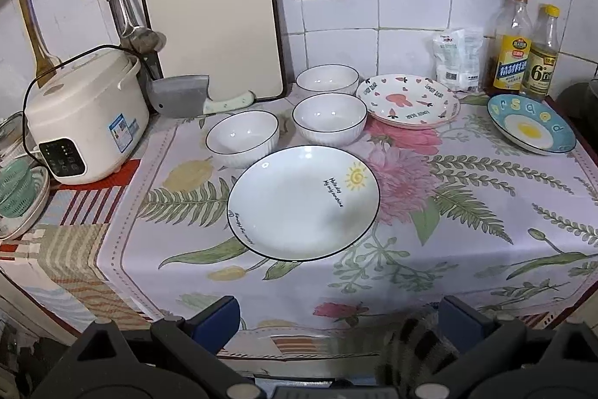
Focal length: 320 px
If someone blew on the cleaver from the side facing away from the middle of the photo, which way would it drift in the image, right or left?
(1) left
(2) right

2

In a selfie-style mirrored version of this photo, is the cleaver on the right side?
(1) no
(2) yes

2

